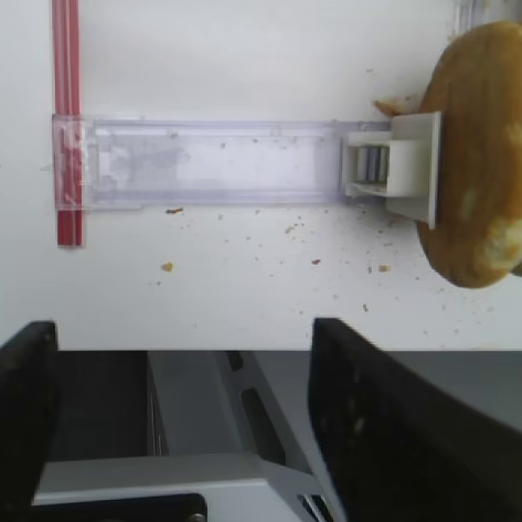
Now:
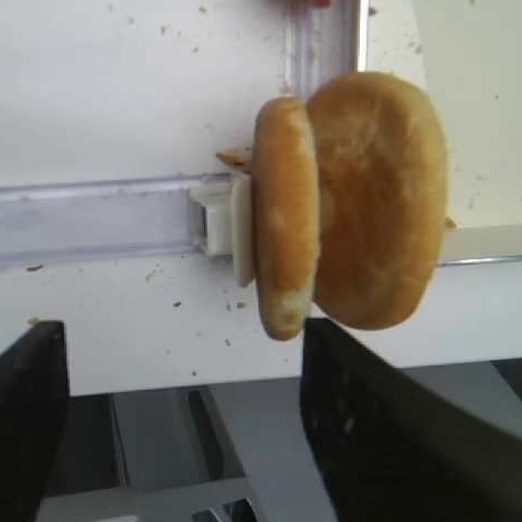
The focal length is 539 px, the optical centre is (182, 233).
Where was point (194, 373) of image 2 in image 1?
hidden
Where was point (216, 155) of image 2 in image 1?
[374, 103]
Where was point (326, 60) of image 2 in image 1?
[497, 9]
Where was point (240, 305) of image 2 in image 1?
[382, 268]
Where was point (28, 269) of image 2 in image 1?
[167, 212]
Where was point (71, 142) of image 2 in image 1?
[227, 79]
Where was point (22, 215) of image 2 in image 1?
[169, 153]
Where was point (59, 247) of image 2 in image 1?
[202, 190]
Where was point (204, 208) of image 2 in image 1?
[382, 146]
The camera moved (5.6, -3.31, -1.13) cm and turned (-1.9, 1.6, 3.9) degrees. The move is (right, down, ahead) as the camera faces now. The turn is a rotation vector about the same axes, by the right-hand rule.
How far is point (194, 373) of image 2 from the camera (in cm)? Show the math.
In image 1: hidden, so can't triangulate
Depth ≈ 26.4 cm
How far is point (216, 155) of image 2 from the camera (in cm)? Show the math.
In image 1: (374, 103)
Lens distortion: small
Corrected for the turn = (374, 103) rotated by (1.9, -1.6, -3.9) degrees = (349, 73)
Disparity in x = 349 − 216 = 133 px
Pixels from centre = 349 − 182 = 167 px
Depth = (focal length × move right − pixels from centre × move ahead) ÷ disparity = (539 × 5.6 − 167 × (-1.13)) ÷ 133 = (3018.4 − (-188.71)) ÷ 133 = 3207.11 ÷ 133 = 24.1 cm
